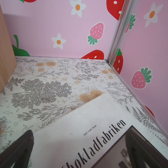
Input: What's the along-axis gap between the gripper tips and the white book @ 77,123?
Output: 5.6 centimeters
